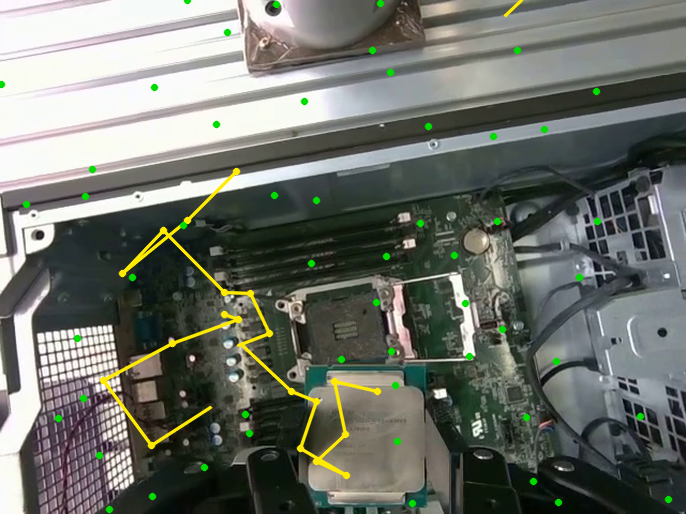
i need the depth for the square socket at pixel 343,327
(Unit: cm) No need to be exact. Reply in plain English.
Around 33 centimetres.
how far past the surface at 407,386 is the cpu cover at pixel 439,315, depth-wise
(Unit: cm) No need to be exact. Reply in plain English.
Approximately 17 centimetres.
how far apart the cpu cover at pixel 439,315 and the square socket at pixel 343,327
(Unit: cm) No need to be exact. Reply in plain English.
8 centimetres
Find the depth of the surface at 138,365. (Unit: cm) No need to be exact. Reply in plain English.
Somewhere near 31 centimetres.
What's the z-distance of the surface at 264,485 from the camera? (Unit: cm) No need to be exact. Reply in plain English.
Roughly 10 centimetres from the viewpoint.
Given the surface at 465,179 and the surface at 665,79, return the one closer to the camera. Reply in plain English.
It looks like the surface at 665,79 is nearer.
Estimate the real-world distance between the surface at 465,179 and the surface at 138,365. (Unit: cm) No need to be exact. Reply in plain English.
27 centimetres
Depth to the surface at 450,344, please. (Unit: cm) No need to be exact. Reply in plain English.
Close to 33 centimetres.
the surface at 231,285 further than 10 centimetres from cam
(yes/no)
yes
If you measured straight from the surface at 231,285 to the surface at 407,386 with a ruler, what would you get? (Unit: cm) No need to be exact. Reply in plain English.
Roughly 21 centimetres in a straight line.
